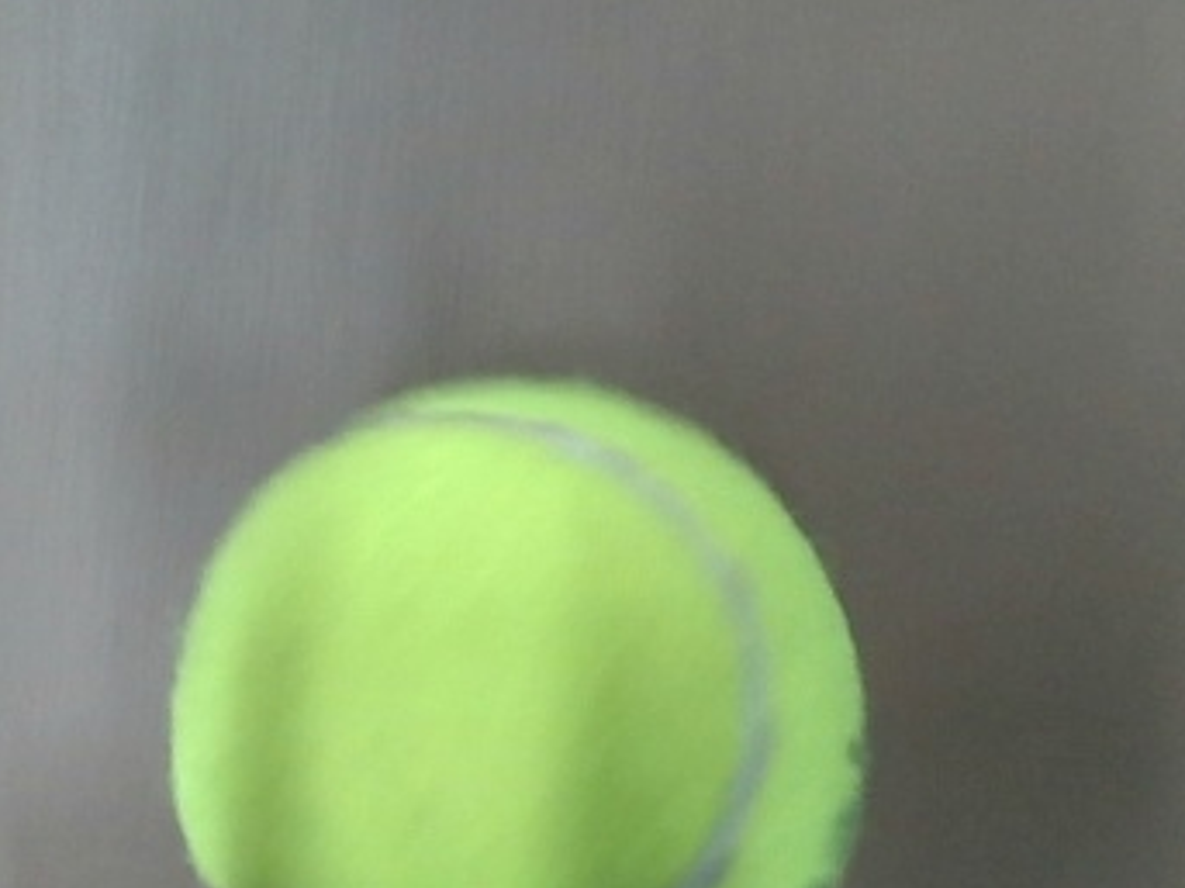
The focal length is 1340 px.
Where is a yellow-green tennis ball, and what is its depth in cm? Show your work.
Position in the image: (523, 703)
Endpoints: (174, 735), (858, 735)
Size in pixels = 858 - 174 = 684 px
Real size ≈ 6.2 cm
Distance = focal length × real size / size in pixels = 1340 × 6.2 / 684 = 12.1 cm
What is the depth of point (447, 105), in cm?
15.5
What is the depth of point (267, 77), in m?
0.155
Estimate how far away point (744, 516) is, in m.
0.121
